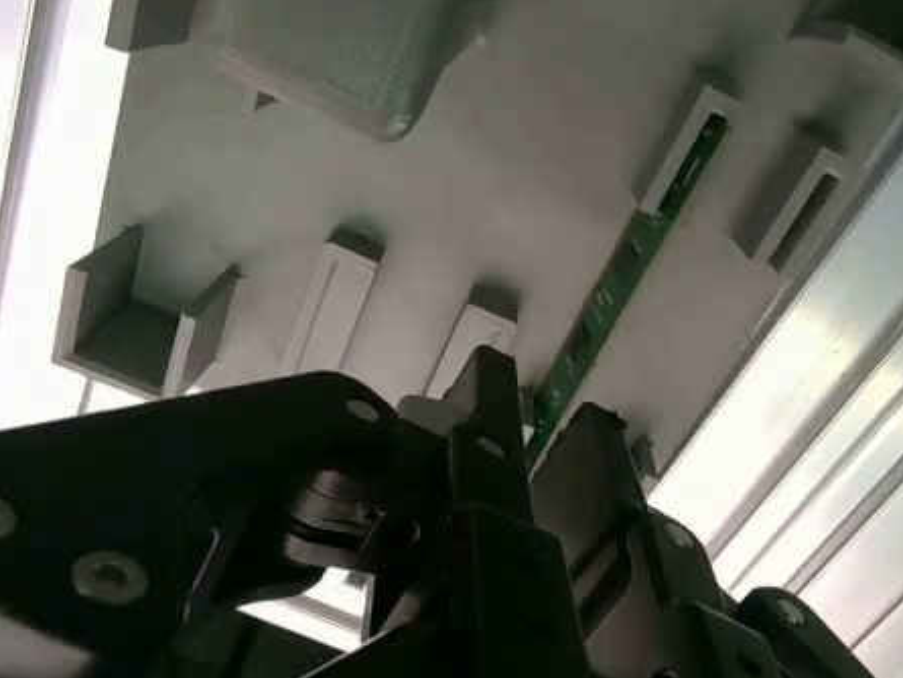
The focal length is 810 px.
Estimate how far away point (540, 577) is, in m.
0.092
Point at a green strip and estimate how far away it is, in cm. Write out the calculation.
Pixel: (644, 234)
Edges: (536, 424), (713, 116)
Apparent span = sqrt((713 - 536)^2 + (424 - 116)^2) = 355 px
Actual span ≈ 10.7 cm
Depth = focal length * actual span / apparent span = 810 * 10.7 / 355 = 24.4 cm
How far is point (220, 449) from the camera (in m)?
0.093
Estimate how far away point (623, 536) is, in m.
0.126
